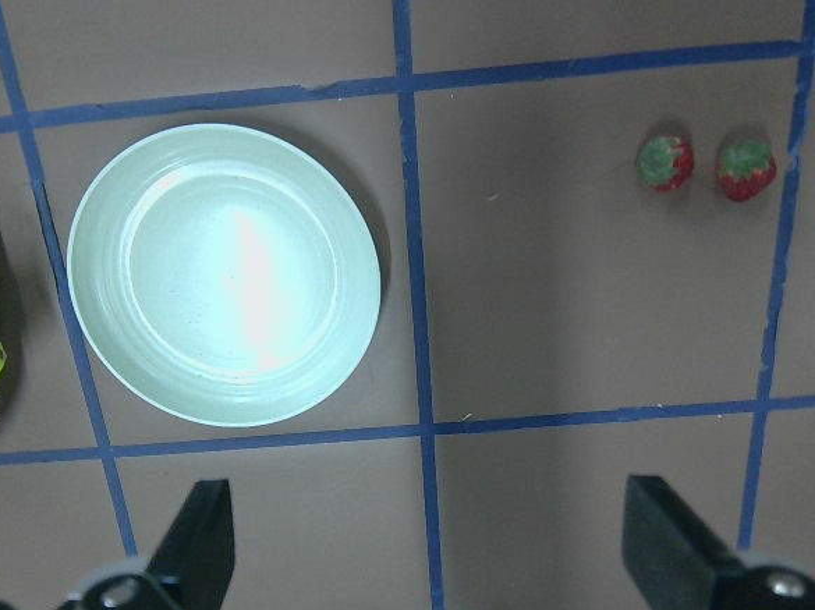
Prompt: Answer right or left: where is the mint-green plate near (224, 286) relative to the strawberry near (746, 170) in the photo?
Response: left

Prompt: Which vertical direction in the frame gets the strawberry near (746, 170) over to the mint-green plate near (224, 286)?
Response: down

